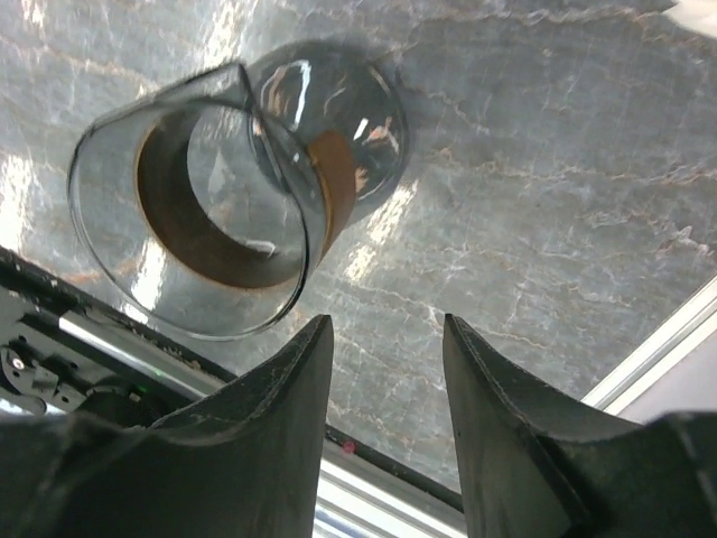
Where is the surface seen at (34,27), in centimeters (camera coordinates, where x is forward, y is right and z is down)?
(26.1, -16.7, -12.5)

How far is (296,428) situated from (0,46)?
294 mm

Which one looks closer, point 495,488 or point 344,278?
point 495,488

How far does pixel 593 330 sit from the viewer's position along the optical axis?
0.867 feet

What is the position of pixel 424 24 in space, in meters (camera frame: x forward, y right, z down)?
(0.216, 0.030, -0.111)

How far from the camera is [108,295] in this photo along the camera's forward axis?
1.105 feet

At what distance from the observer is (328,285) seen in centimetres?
29.2

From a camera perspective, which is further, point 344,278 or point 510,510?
point 344,278

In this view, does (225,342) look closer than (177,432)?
No

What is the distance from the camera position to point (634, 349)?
26.4 cm

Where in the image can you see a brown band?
[234,191]

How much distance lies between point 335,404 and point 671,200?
0.783 ft

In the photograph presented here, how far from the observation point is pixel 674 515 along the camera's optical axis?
0.032m

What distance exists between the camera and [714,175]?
0.700ft

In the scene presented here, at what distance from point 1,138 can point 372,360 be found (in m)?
0.258

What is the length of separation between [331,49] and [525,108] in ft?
0.316

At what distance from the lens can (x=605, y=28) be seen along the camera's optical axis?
0.652 feet

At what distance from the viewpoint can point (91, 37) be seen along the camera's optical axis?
0.841ft
